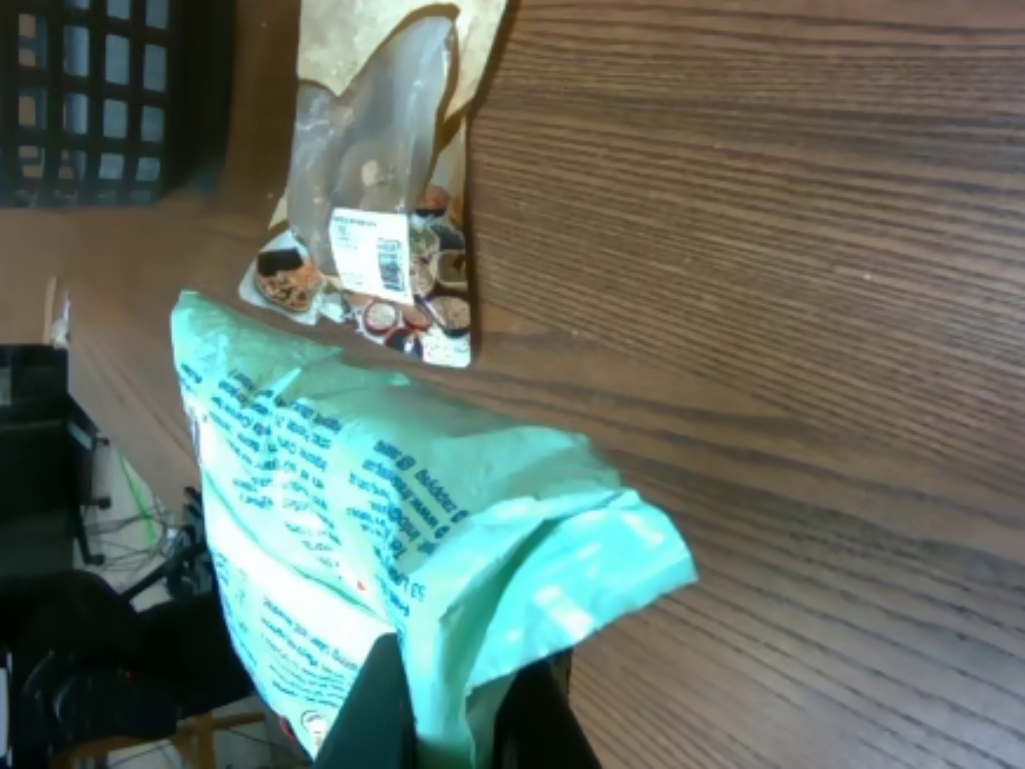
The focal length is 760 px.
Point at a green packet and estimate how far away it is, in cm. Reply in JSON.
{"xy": [424, 518], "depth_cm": 8.3}
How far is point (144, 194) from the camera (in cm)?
50.2
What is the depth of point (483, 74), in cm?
32.0
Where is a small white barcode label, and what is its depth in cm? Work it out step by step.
Location: (372, 236)
Edges: (371, 212), (371, 295)
Apparent span = 295 - 212 = 83 px
True span ≈ 3.7 cm
Depth = focal length * true span / apparent span = 760 * 3.7 / 83 = 33.9 cm
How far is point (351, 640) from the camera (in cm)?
11.0
